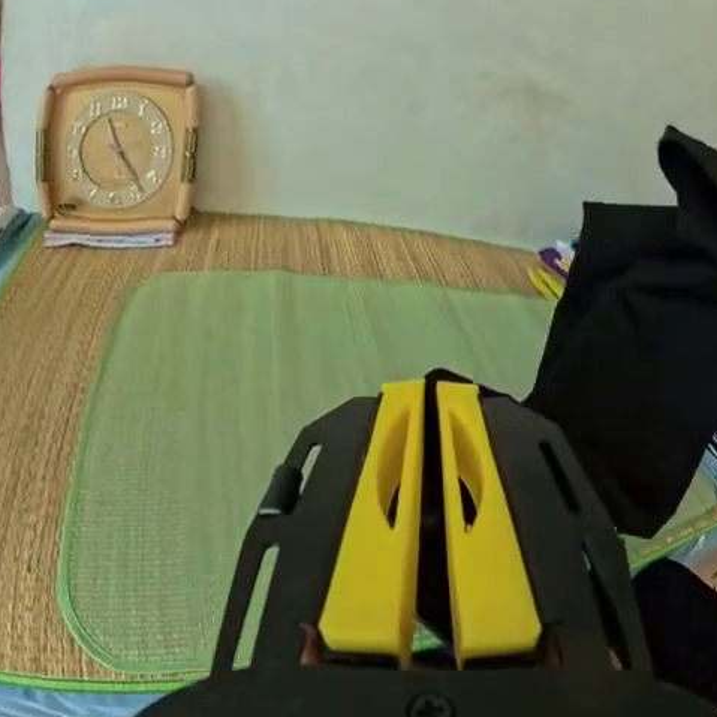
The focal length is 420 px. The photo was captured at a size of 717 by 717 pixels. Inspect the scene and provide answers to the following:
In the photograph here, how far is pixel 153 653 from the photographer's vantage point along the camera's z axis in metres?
0.459

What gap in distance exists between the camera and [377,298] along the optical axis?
1.148 metres

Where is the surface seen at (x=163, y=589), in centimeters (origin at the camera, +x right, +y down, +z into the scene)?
(-30.1, 32.7, 53.4)

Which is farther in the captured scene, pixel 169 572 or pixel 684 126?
pixel 684 126

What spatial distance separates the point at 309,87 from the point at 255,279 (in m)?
0.570

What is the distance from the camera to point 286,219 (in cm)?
134.4

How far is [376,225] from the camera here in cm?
144.1

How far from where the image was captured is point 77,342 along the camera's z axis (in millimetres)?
832

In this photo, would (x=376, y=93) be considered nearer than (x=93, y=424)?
No

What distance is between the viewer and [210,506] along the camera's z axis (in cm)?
65.2

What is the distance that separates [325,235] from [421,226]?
372 mm

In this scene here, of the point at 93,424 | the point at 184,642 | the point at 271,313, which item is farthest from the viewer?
the point at 271,313

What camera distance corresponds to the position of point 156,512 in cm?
62.0

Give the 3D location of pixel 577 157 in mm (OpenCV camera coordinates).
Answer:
(778, -769, 1330)

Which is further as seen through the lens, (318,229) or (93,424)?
(318,229)

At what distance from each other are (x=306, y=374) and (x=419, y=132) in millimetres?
866

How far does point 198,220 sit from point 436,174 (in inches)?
30.71

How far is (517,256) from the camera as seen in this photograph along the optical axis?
1.548 m

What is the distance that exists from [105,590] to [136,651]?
10.3 centimetres

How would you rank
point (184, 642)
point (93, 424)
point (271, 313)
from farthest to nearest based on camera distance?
point (271, 313) > point (93, 424) > point (184, 642)

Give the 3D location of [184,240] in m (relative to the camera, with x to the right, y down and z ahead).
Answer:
(-0.510, -0.344, 1.167)

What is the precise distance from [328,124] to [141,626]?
127.9 centimetres

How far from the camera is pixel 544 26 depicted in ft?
3.211
